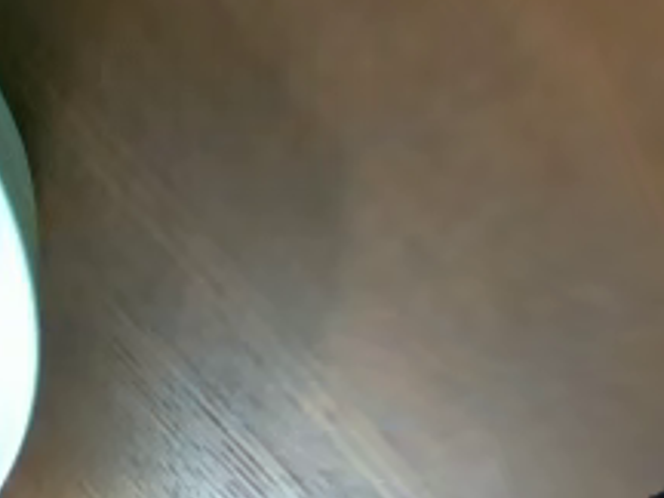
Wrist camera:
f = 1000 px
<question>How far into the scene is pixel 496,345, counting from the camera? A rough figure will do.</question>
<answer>Around 8 in.</answer>
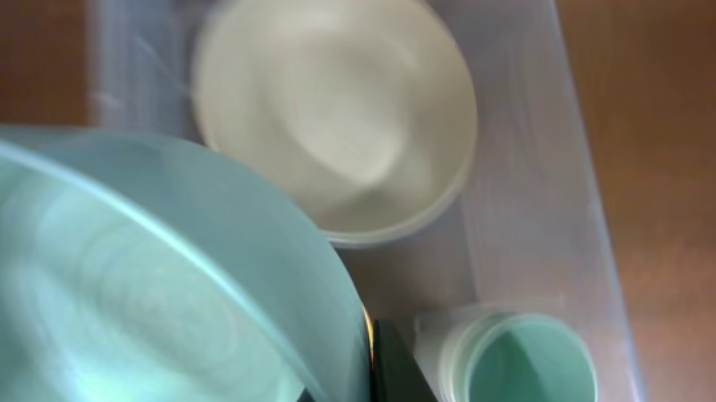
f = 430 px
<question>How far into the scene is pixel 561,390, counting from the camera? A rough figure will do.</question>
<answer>Around 10 in.</answer>
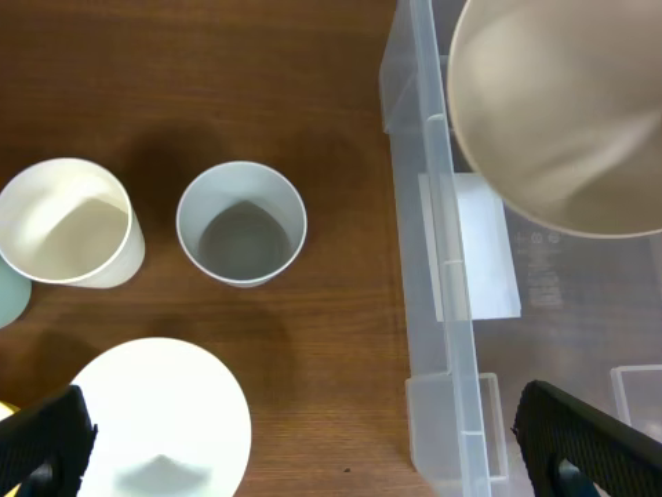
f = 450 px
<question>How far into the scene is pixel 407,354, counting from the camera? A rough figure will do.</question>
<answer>Around 14 in.</answer>
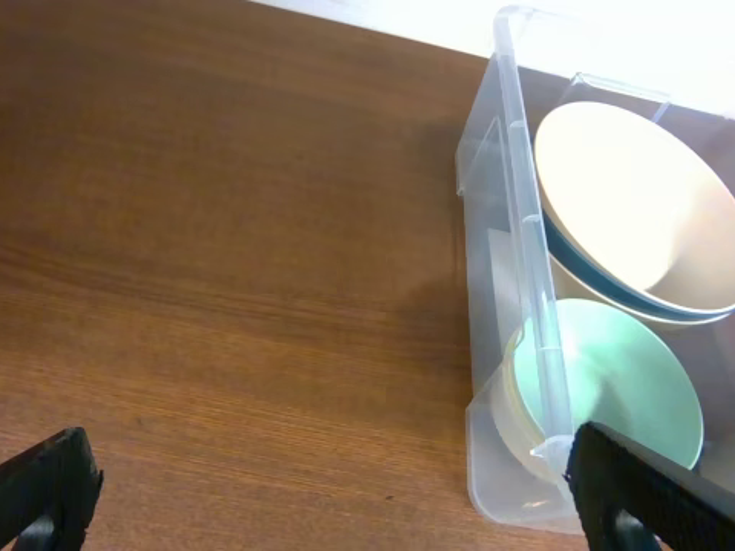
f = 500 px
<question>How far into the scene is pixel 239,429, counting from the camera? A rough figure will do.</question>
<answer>Around 12 in.</answer>
